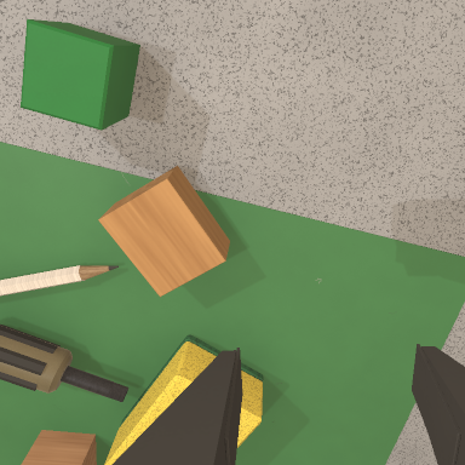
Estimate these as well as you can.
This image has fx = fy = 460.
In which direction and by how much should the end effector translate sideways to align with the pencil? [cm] left 14.9
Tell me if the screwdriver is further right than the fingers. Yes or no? no
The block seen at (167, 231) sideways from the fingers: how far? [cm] left 6.8
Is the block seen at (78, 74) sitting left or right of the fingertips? left
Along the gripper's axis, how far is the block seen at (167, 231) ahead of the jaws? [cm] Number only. 13.1
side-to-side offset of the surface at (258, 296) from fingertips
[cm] left 2.4
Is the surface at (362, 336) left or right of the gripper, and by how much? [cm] right 4.2
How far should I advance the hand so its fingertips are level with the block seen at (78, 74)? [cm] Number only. 11.4
